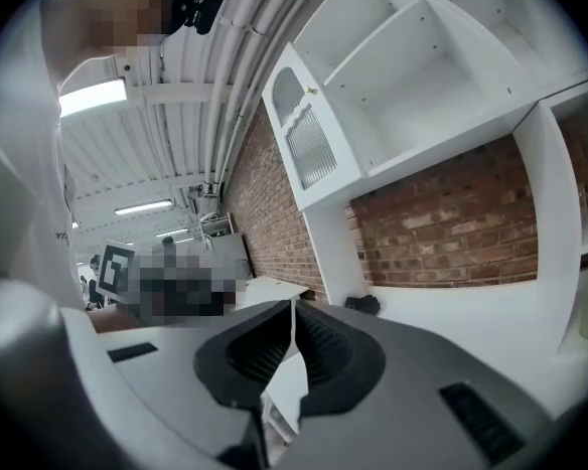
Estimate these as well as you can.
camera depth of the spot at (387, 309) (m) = 0.55
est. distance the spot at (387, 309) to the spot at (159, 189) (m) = 3.67
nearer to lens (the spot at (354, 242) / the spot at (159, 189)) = spot at (354, 242)
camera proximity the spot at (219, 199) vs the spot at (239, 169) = spot at (239, 169)
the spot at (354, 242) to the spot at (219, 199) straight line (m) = 3.55
